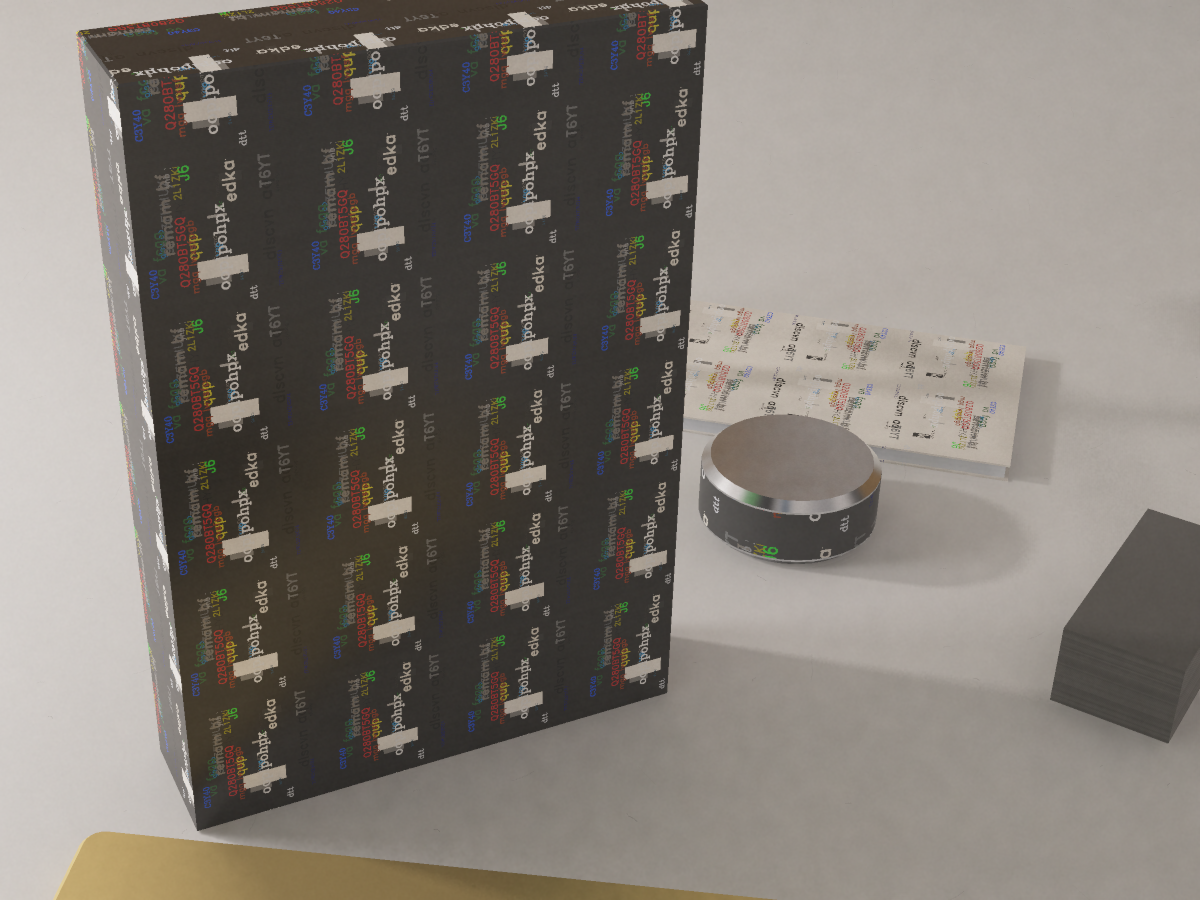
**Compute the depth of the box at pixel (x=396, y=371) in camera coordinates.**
Estimated at 26.7 in.

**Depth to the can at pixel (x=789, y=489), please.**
It's roughly 35.1 in from the lens.

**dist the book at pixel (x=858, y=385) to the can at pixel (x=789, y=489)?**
My estimate is 6.1 in.

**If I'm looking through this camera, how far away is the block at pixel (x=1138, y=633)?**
Its depth is about 31.5 in.

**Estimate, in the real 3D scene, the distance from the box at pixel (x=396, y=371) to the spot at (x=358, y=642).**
Looks like 4.5 in.

